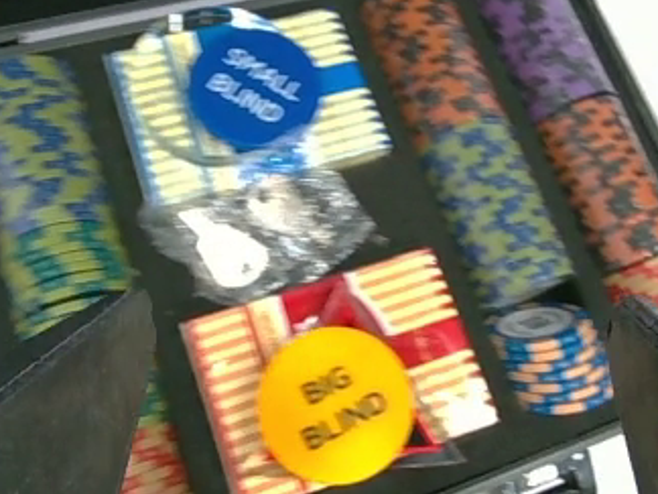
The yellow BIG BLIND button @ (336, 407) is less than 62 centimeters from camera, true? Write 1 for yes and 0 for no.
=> 1
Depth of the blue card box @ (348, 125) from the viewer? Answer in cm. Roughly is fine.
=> 30 centimeters
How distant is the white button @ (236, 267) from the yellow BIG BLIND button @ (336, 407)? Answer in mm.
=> 61 millimeters
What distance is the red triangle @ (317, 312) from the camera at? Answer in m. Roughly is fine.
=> 0.27 meters
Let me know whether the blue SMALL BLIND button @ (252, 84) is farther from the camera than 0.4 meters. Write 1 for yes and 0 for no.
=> 0
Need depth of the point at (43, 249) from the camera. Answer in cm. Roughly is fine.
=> 26 centimeters
